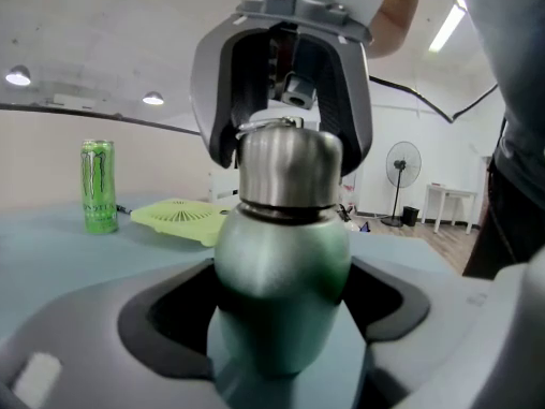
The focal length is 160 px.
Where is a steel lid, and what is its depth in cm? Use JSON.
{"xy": [290, 166], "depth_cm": 5.9}
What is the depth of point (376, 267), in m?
0.067
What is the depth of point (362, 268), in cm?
7.0
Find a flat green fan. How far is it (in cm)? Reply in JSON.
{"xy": [182, 219], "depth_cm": 22.2}
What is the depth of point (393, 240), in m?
0.252
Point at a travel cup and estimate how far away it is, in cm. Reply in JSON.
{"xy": [281, 262], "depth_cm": 5.6}
